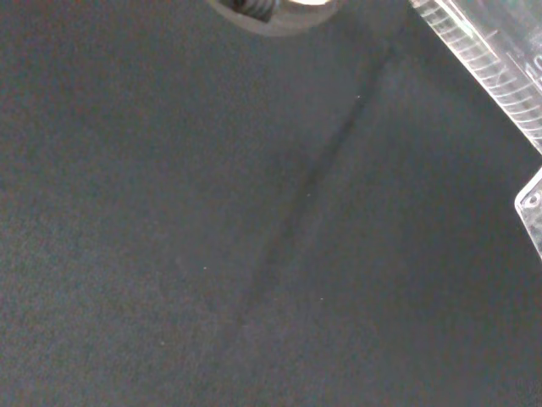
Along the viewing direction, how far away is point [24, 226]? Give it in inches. Its depth is about 9.6 in.
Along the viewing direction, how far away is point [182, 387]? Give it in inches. Its depth is about 11.0 in.
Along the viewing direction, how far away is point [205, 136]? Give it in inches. Its depth is about 10.6 in.
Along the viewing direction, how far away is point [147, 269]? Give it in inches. Its depth is about 10.5 in.
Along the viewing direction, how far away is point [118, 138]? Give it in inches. Its depth is about 10.0 in.
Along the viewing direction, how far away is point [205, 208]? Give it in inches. Its depth is about 10.7 in.
